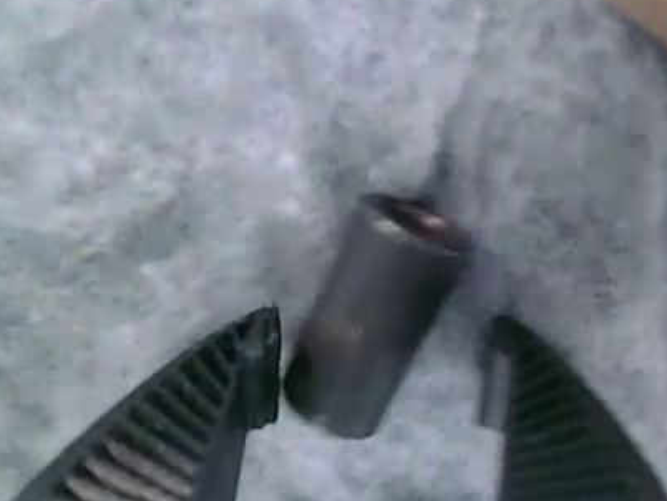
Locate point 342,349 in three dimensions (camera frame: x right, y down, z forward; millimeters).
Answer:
(2, 17, 132)

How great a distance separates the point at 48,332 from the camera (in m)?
0.153

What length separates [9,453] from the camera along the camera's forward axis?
0.527ft

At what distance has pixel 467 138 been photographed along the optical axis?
13.7 cm

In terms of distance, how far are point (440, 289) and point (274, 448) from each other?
5.1 centimetres

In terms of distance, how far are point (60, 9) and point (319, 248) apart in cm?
6.5

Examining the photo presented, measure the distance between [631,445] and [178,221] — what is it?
8.9cm

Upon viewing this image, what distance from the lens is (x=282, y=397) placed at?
0.149 meters

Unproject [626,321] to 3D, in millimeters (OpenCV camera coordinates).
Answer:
(55, 13, 141)

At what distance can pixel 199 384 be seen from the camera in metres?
0.108

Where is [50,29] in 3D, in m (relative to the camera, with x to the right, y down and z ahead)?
(-0.052, -0.041, 0.138)

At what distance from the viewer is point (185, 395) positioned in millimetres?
105

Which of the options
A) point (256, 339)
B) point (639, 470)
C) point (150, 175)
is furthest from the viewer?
point (150, 175)

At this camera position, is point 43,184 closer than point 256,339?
No

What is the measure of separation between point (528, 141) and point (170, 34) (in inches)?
2.71

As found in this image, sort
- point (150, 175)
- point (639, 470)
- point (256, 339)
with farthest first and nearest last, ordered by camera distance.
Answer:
1. point (150, 175)
2. point (256, 339)
3. point (639, 470)

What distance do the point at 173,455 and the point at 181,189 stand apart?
0.207ft

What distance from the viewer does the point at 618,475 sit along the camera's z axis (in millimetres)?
93

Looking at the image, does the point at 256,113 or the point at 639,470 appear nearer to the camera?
the point at 639,470

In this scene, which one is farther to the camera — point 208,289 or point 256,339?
point 208,289

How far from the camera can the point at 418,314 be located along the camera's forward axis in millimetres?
131

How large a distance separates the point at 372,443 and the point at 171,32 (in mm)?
89

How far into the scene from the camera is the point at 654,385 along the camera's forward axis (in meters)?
0.143
